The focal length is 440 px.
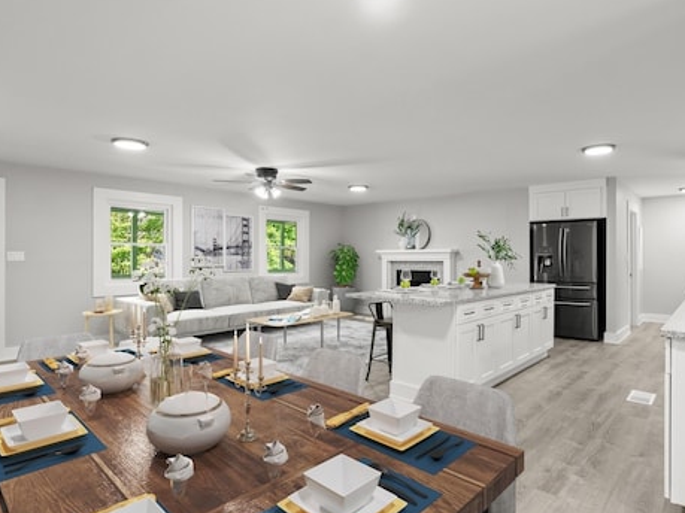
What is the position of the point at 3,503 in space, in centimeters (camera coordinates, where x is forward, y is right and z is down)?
(110, -80, 59)

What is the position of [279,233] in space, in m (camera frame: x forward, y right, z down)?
(8.61, -1.20, -0.46)

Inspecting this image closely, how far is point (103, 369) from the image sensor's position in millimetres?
1864

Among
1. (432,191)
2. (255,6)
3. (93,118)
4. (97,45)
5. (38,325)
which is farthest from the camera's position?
(432,191)

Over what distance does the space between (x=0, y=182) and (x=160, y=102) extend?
3502mm

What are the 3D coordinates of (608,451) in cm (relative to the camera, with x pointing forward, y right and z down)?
(278, 176, 128)

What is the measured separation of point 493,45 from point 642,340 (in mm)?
5727

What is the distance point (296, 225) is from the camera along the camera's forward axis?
886 centimetres

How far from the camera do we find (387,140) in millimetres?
4157

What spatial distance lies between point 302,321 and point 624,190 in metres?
5.22

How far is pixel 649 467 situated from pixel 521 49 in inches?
102

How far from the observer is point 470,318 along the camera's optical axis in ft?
12.2

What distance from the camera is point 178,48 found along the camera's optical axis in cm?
238

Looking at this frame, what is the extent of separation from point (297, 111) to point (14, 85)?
5.98ft

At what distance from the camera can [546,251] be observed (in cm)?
640

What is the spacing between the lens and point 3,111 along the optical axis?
349 centimetres

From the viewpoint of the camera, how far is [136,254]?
6677 mm

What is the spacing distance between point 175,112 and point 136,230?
12.4ft

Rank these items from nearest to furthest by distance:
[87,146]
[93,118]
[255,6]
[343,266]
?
[255,6] < [93,118] < [87,146] < [343,266]

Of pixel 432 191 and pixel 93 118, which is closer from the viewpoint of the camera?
pixel 93 118

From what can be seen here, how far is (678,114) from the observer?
316cm

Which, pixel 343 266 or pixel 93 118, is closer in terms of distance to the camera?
pixel 93 118

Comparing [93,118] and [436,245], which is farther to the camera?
[436,245]
